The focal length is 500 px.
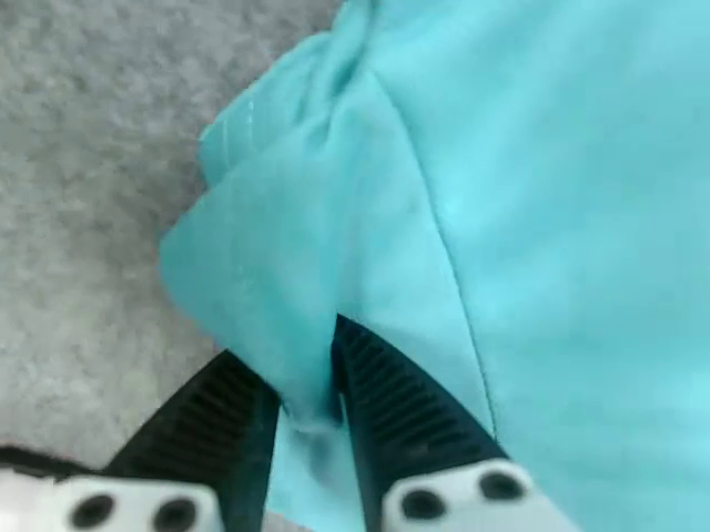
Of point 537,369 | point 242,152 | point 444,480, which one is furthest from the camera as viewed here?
point 537,369

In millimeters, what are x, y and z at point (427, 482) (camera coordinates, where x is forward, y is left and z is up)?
(77, -12, -34)

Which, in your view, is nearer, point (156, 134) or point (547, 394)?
point (156, 134)

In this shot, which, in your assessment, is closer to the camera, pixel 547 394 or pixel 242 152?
pixel 242 152

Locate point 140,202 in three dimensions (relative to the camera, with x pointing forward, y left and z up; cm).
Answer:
(11.0, 4.5, 1.2)

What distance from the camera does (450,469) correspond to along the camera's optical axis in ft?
0.27

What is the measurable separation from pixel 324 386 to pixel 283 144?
0.06 m

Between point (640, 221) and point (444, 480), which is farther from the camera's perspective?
point (640, 221)

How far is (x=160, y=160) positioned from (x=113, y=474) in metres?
0.06

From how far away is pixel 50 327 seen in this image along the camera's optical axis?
13.2 centimetres

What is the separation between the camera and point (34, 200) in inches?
4.41

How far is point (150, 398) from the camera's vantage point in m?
0.14

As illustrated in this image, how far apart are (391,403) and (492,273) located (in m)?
0.04

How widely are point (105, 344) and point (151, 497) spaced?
7.1 cm

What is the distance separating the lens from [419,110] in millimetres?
93

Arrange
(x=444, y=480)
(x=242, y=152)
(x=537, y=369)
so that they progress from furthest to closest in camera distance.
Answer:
(x=537, y=369), (x=242, y=152), (x=444, y=480)

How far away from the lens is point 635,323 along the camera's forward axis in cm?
11.4

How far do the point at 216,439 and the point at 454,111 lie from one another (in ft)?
0.24

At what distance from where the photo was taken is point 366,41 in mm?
88

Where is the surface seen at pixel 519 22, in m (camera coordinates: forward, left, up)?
(0.085, -0.029, 0.040)

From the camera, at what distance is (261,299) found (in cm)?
11.2

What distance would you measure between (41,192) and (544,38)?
0.11 m

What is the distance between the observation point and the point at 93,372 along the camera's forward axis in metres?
0.14
